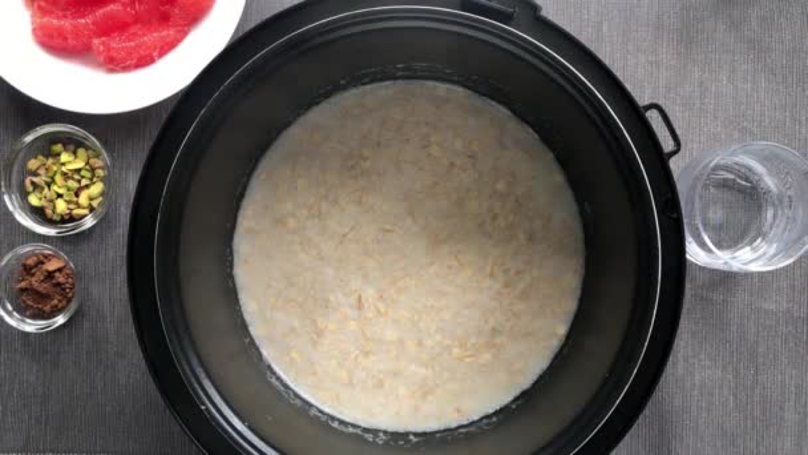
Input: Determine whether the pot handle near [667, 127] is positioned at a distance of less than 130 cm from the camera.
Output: Yes
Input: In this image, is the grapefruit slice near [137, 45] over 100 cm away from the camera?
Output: No
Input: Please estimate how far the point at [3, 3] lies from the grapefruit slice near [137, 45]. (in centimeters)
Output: About 9.2 cm apart.
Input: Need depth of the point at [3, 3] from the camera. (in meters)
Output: The depth is 0.674 m.
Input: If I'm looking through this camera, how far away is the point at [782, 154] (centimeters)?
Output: The point at [782, 154] sits about 66.8 cm away.
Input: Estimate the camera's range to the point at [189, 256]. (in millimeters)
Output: Roughly 634 mm.
